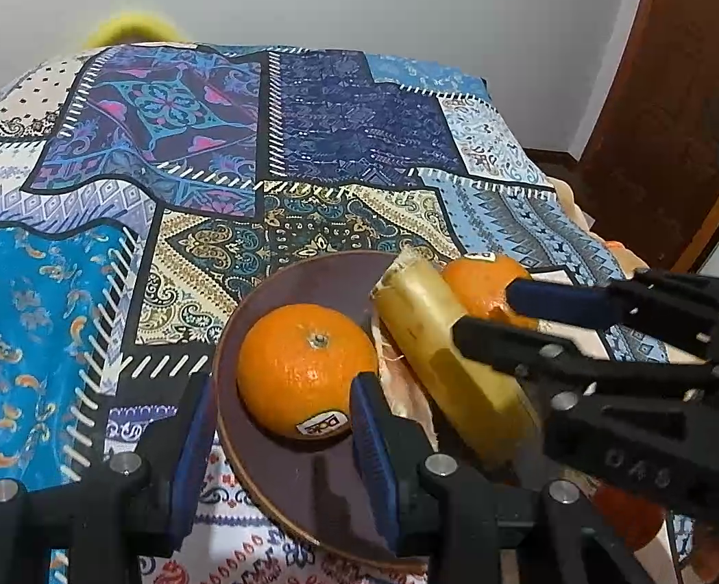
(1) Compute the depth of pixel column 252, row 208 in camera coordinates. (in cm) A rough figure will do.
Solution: 31 cm.
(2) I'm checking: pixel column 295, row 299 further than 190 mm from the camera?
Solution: Yep.
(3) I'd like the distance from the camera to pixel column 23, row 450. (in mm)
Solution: 136 mm.
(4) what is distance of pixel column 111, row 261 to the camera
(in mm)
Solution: 209 mm.
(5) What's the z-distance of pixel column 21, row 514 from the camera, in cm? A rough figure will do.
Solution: 5 cm.
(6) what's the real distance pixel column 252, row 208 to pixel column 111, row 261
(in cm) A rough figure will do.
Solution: 12 cm.
